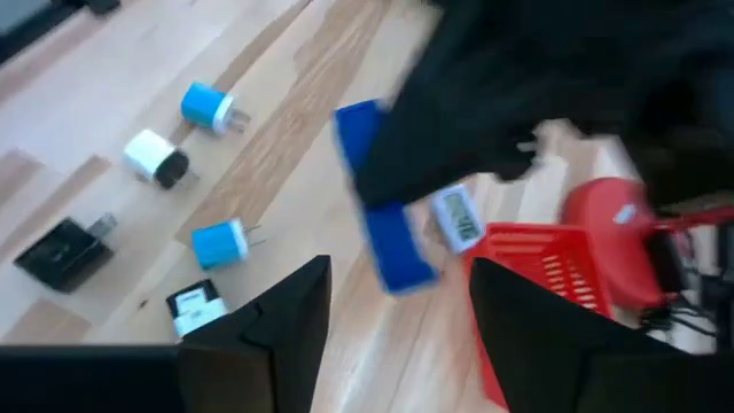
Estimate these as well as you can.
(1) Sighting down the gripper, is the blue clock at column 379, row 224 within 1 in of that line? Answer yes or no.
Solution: Yes.
